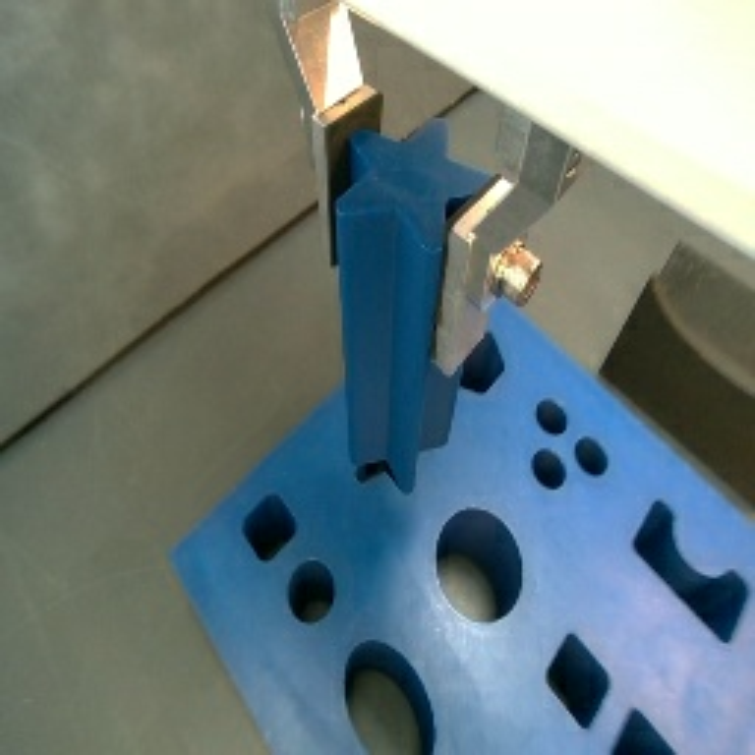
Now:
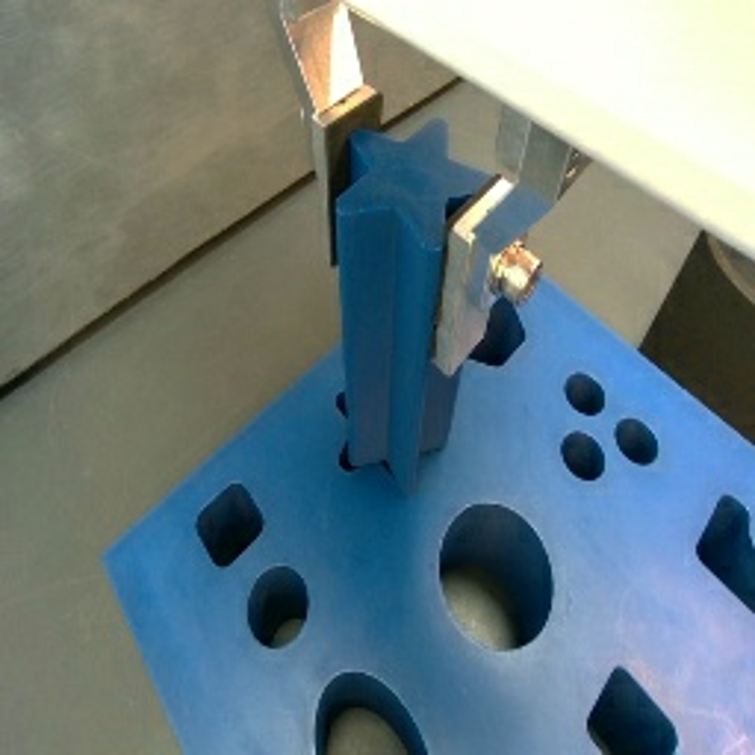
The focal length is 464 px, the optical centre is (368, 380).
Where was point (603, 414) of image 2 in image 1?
[565, 434]
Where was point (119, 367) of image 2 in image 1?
[154, 385]
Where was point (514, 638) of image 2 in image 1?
[493, 613]
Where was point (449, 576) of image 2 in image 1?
[444, 568]
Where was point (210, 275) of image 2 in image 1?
[230, 300]
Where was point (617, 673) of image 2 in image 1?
[570, 638]
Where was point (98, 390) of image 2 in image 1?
[137, 407]
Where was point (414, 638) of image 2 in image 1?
[417, 614]
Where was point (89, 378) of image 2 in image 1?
[128, 396]
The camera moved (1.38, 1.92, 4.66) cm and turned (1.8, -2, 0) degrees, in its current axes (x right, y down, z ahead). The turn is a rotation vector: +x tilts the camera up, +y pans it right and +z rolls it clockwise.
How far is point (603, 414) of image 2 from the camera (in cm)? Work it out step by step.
In image 1: (565, 434)
Lens distortion: small, but non-square pixels can throw off triangulation
Depth by eye ≈ 20.9 cm
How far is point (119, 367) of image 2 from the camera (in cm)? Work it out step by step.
In image 1: (154, 385)
Lens distortion: small
With the camera's turn undone = (154, 385) rotated by (-1.8, 2, 0) degrees = (173, 399)
Shift in x = 173 − 119 = 54 px
Pixels from centre = 173 − 368 = -195 px
Depth = (focal length × move right − pixels from centre × move ahead) ÷ shift = (464 × 1.38 − (-195) × 4.66) ÷ 54 = (640.32 − (-908.7)) ÷ 54 = 1549.02 ÷ 54 = 28.7 cm
